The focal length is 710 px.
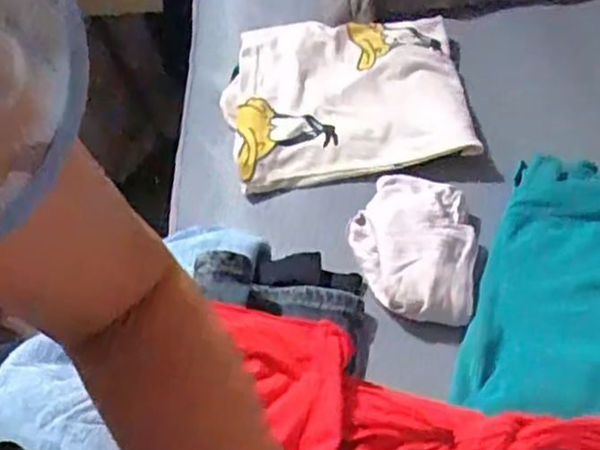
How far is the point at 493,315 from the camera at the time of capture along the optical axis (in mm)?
579

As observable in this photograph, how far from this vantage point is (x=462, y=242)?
59.1 centimetres

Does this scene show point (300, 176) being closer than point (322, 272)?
No

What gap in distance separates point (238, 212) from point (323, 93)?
16.5 centimetres

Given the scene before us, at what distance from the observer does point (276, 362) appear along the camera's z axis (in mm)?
497

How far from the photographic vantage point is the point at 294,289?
561 mm

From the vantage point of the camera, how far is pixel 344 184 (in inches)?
26.97

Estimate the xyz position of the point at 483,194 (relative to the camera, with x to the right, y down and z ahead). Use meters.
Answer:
(0.177, -0.029, 0.670)

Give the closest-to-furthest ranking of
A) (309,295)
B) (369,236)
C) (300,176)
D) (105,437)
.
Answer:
(105,437) < (309,295) < (369,236) < (300,176)

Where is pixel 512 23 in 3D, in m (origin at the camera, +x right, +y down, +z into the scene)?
(0.264, -0.250, 0.859)

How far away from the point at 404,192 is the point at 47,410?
349mm

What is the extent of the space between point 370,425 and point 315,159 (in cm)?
29.3

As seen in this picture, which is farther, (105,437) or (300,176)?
(300,176)

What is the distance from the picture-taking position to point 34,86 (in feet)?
0.74

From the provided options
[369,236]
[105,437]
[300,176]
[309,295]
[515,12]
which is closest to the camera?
[105,437]

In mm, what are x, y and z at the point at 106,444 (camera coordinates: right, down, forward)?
(-121, 138, 459)

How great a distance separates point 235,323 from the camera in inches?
20.24

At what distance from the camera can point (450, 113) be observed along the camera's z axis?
702 millimetres

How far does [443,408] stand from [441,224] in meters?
0.17

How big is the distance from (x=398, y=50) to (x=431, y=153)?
0.515 ft

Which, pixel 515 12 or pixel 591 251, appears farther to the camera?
pixel 515 12

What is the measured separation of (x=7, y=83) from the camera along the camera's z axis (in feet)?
0.71

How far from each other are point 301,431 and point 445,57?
468mm
